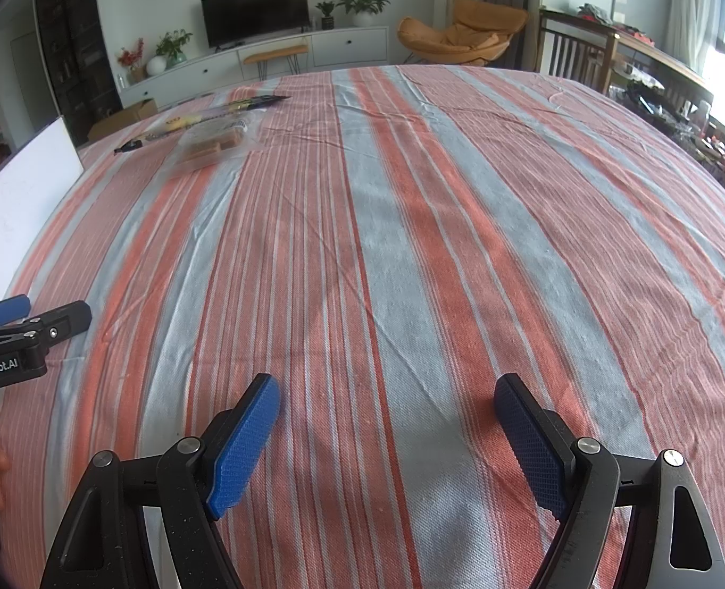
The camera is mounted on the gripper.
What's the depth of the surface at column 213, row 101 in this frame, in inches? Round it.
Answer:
I'd say 16 in.
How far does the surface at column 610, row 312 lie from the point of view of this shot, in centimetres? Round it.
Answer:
That's 13 cm.
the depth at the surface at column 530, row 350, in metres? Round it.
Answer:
Roughly 0.12 m from the viewpoint.
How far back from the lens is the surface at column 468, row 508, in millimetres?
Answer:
Around 88 mm.
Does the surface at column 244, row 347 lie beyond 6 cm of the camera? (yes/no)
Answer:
Yes
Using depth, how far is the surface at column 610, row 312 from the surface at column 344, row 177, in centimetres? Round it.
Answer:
That's roughly 18 cm.
